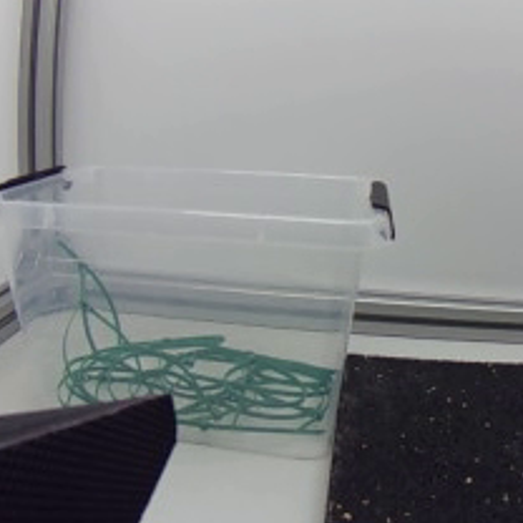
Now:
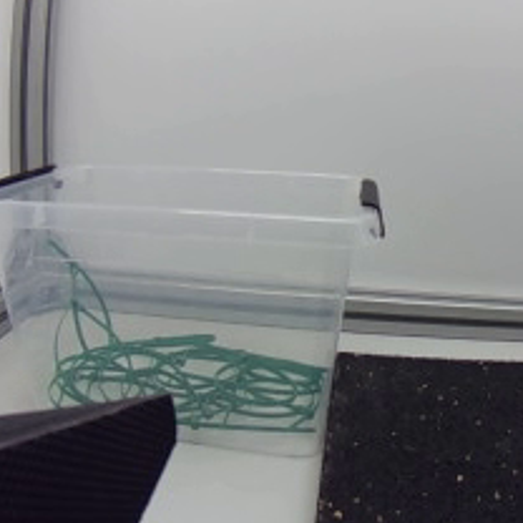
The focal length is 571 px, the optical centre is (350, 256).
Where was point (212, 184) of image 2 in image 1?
[221, 186]
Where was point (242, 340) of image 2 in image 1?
[251, 342]
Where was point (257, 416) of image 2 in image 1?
[266, 417]
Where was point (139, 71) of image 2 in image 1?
[148, 72]
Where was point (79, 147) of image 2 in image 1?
[88, 148]
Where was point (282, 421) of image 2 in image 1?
[292, 422]
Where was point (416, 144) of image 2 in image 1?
[425, 146]
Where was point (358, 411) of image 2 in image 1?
[367, 413]
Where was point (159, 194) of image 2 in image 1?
[168, 195]
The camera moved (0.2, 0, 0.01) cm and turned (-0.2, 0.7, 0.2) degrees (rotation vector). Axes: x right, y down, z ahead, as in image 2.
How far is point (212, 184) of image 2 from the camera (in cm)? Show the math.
In image 1: (221, 186)
Lens distortion: small
Without the rotation = (221, 186) rotated by (0.2, -0.7, -0.2) degrees = (213, 184)
Parallax in x = 213 - 212 = 1 px, too small to triangulate
Depth by eye ≈ 47.7 cm
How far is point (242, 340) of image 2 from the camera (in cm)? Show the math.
In image 1: (251, 342)
Lens distortion: small
Without the rotation = (251, 342) rotated by (0.2, -0.7, -0.2) degrees = (244, 341)
Parallax in x = 244 - 242 = 2 px, too small to triangulate
Depth by eye ≈ 35.2 cm
